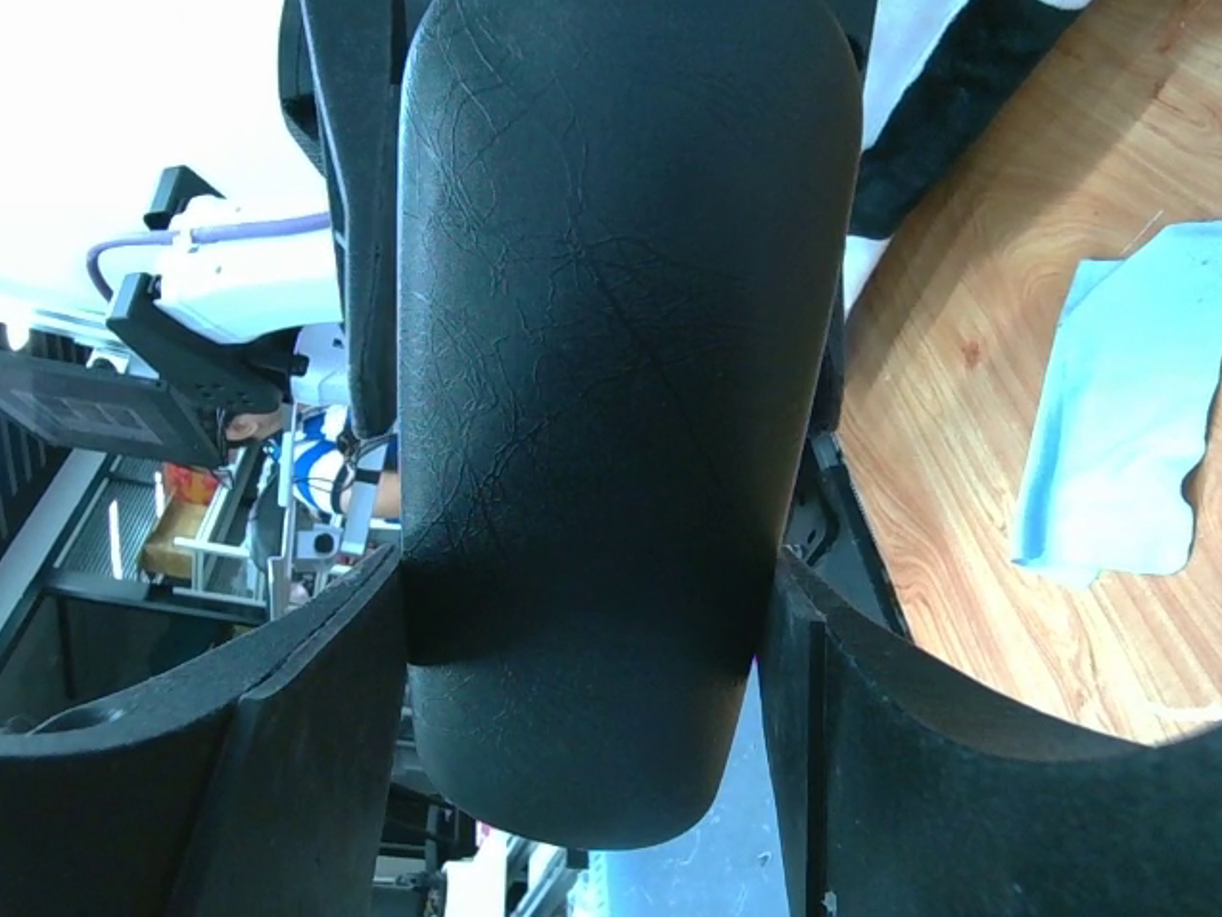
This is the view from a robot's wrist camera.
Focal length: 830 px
the light blue cloth at [1140, 342] width across: 7.1 cm
the light blue cloth at [1140, 342] longest dimension: 14.0 cm
the light blue cloth at [1140, 342] camera distance: 33.0 cm
